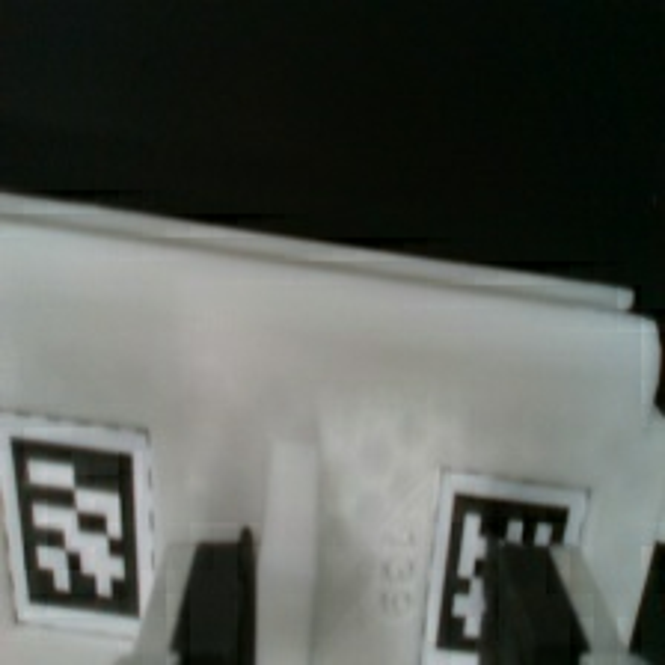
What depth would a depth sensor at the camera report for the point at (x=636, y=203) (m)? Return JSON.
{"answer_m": 0.082}
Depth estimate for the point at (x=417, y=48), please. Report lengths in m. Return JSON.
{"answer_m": 0.076}
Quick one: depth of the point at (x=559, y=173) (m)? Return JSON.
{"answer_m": 0.081}
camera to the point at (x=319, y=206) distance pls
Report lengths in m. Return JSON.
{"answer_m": 0.082}
